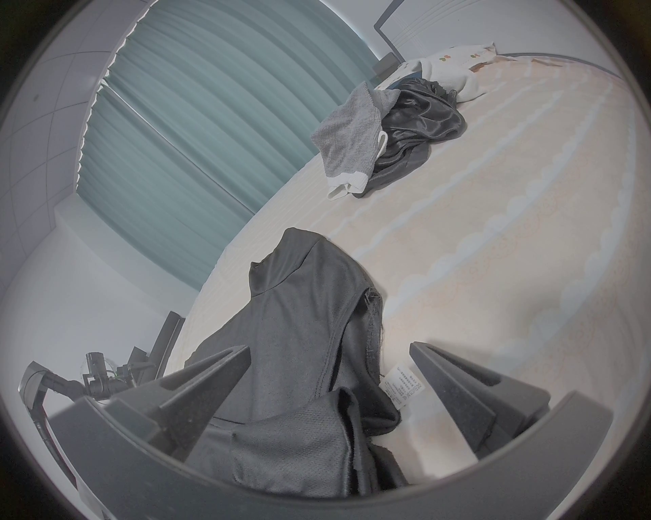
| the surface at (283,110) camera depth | 111 centimetres |
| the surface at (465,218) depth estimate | 12 centimetres |
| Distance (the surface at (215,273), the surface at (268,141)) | 112 centimetres |
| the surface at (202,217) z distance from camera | 159 centimetres |
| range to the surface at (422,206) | 17 centimetres |
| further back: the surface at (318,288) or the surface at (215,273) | the surface at (215,273) |
